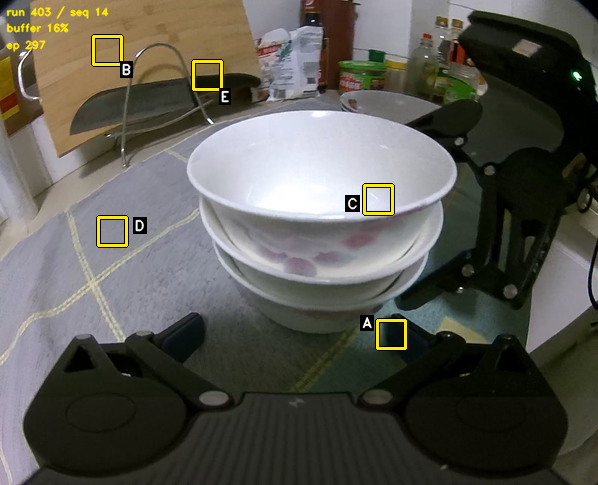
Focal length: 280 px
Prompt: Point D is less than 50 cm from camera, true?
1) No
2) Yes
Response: 2

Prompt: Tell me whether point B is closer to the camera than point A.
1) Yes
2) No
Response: 2

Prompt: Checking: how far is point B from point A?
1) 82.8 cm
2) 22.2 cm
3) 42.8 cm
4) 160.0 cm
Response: 3

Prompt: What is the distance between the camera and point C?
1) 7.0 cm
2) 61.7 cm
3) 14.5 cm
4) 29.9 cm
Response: 3

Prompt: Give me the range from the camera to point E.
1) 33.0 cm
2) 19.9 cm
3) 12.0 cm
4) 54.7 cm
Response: 1

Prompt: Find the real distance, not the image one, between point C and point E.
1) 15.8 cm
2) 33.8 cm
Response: 2

